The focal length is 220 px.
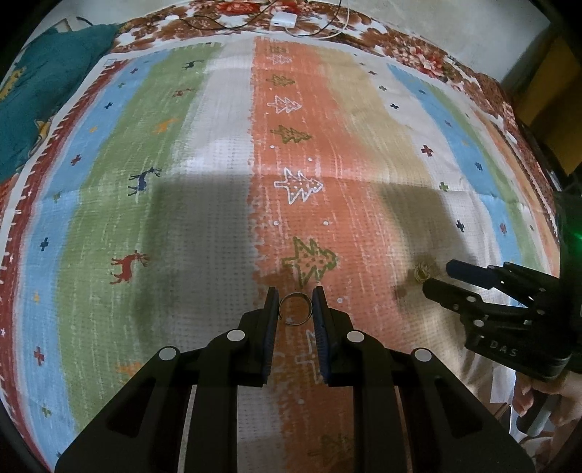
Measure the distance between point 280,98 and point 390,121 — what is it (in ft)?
0.52

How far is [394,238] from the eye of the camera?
7.44 inches

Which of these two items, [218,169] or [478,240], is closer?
[218,169]

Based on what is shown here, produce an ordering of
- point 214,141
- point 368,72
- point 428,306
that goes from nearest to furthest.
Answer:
point 428,306, point 214,141, point 368,72

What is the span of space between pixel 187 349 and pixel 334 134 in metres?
0.25

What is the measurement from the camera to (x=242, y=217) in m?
0.17

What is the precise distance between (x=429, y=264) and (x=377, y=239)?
0.06m

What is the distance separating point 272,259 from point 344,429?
140mm

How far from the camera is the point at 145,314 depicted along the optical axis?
4.91 inches

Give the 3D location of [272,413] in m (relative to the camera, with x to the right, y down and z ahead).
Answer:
(-0.014, 0.113, 0.114)

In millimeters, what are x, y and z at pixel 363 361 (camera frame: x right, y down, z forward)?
(23, 40, 64)

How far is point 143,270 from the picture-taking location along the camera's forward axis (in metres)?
0.14

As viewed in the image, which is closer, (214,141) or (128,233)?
(128,233)

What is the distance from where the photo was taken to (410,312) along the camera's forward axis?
0.16m

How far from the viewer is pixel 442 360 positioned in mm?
148

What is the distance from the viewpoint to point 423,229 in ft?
0.66

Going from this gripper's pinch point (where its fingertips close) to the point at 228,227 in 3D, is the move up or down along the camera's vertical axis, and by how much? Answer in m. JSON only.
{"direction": "up", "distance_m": 0.045}

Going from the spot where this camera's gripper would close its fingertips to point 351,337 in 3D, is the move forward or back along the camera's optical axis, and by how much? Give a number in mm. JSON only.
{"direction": "back", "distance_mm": 55}

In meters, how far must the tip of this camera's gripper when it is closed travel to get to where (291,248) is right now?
0.05

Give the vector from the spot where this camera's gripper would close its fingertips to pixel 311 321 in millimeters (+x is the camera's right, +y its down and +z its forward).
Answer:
(12, 21, 18)

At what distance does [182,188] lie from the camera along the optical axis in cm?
16.8

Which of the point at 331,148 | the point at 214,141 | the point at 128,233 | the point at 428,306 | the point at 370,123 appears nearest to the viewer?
the point at 128,233

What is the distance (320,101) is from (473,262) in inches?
11.02

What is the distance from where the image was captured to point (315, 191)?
0.633 feet

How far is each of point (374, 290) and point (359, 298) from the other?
0.01 metres

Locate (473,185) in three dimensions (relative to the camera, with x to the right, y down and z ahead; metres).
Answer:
(0.273, -0.084, 0.254)

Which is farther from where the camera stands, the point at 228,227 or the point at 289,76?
the point at 289,76
